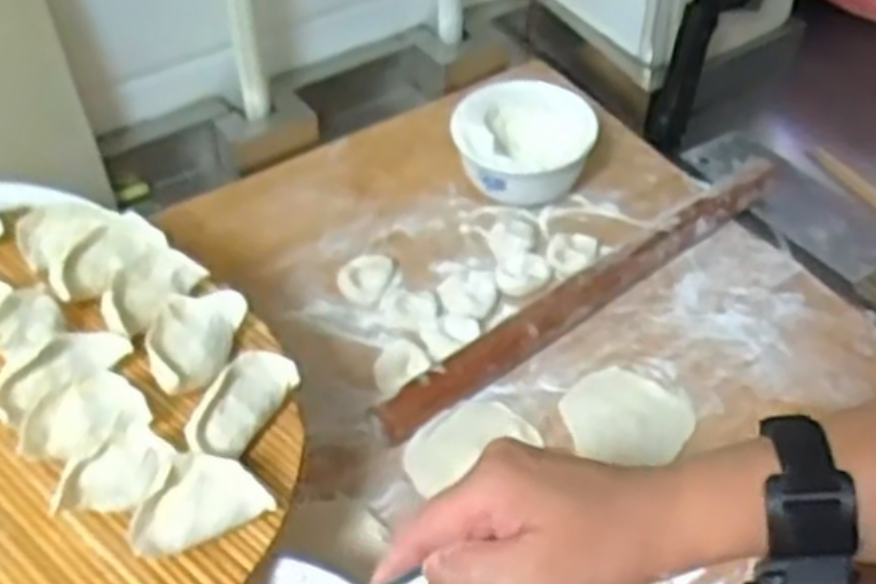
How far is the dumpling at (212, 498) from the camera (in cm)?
49.9
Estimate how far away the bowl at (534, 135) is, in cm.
82.3
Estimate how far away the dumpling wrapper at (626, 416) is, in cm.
68.9
